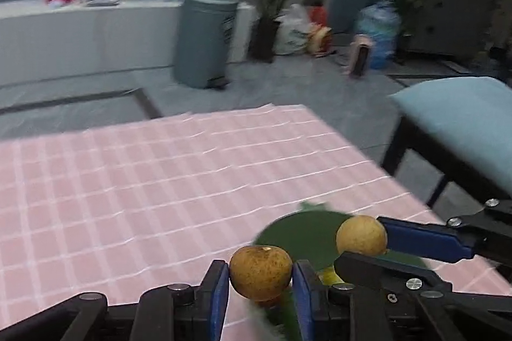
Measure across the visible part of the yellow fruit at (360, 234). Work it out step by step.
Physical size ≈ 2.4 cm
Opposite edges: (336, 233), (386, 237)
Apparent size = √((386 - 336)² + (237 - 233)²) = 50 px
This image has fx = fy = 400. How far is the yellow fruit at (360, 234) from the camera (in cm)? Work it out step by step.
Depth = focal length × physical size / apparent size = 400 × 2.4 / 50 = 19.2 cm
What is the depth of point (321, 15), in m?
2.283
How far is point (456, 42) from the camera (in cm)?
274.3
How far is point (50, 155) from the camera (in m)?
0.476
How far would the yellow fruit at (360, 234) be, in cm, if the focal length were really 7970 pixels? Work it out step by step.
Depth = focal length × physical size / apparent size = 7970 × 2.4 / 50 = 382.6 cm
